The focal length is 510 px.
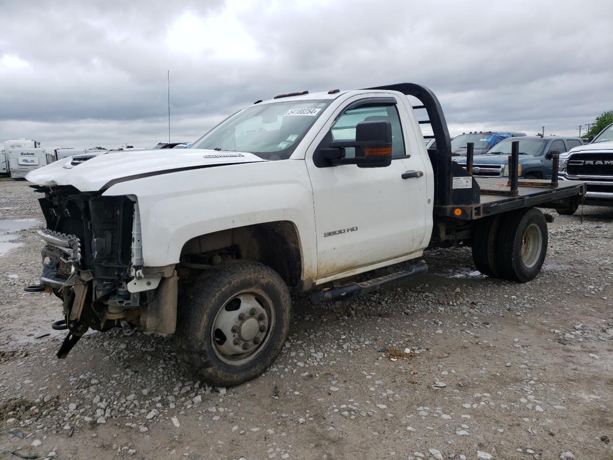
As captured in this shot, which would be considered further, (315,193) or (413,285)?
(413,285)

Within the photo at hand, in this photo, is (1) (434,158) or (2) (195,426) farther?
(1) (434,158)

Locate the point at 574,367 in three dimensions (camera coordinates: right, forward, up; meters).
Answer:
(2.07, 3.98, -1.06)

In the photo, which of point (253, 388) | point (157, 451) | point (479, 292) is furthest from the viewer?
point (479, 292)

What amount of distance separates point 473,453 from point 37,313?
4512 mm

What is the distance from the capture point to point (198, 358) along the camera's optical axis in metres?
3.43

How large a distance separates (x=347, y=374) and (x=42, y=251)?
7.97 ft

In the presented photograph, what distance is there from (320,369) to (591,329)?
2648 millimetres

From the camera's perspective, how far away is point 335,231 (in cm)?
416

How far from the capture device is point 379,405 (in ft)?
11.4

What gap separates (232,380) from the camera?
3.63 meters

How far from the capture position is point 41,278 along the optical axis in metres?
3.73

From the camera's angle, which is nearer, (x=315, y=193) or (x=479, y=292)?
(x=315, y=193)

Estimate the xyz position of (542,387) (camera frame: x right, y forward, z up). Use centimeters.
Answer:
(167, 365, -112)

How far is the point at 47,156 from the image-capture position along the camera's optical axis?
97.2 feet

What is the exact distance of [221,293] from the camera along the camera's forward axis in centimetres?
348

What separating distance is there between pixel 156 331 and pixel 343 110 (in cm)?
235

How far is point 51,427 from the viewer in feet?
10.7

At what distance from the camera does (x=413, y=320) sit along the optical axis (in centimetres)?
505

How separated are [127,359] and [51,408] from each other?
30.2 inches

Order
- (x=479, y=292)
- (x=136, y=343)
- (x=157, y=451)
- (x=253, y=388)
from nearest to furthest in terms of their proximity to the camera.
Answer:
1. (x=157, y=451)
2. (x=253, y=388)
3. (x=136, y=343)
4. (x=479, y=292)

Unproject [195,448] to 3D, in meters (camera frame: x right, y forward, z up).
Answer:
(-0.65, 3.03, -1.29)

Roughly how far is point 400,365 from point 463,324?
1203 mm
